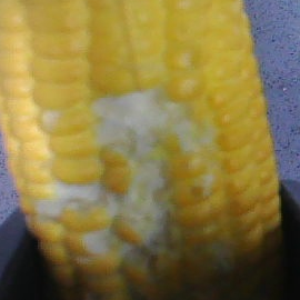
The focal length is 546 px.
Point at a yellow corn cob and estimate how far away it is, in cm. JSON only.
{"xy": [120, 73], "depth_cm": 8.7}
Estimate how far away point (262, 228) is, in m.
0.098
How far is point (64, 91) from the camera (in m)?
0.087
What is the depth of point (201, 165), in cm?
9.1
